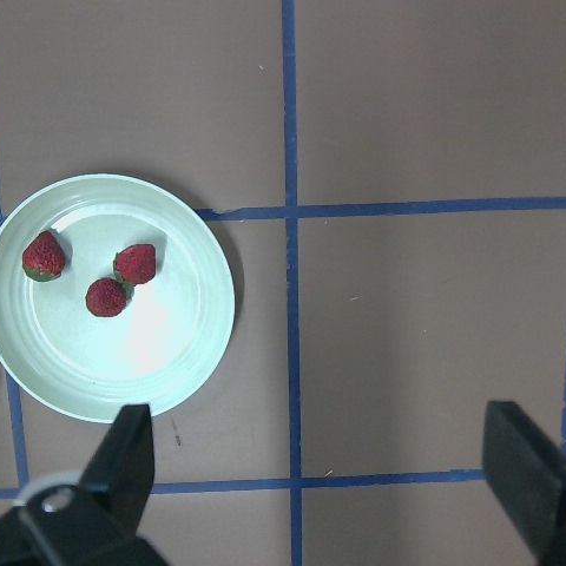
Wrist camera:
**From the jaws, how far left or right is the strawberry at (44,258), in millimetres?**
The horizontal offset in the image from the tool tip to the strawberry at (44,258) is 196mm left.

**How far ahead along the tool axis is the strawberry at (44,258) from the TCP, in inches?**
The remaining forward travel before the fingers are even with the strawberry at (44,258) is 10in.

